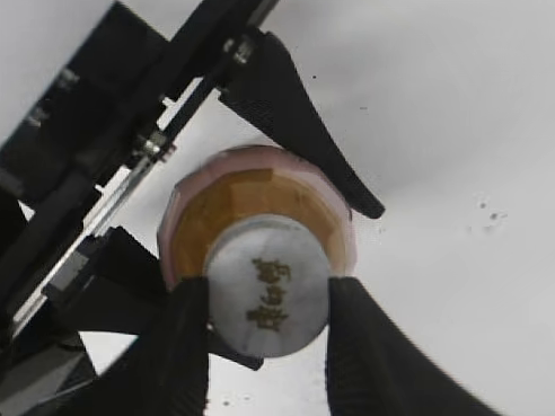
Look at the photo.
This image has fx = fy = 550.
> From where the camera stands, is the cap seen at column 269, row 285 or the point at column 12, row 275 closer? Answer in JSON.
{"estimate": "cap seen at column 269, row 285"}
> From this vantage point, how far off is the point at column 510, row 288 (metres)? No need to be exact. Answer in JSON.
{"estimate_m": 0.34}
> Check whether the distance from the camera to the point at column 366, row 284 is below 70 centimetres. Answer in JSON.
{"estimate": true}
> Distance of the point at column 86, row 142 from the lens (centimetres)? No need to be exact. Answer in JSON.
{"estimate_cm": 14}
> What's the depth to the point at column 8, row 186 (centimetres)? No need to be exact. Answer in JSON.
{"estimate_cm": 16}
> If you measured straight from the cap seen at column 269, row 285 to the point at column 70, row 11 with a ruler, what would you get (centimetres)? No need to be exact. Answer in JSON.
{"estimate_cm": 6}
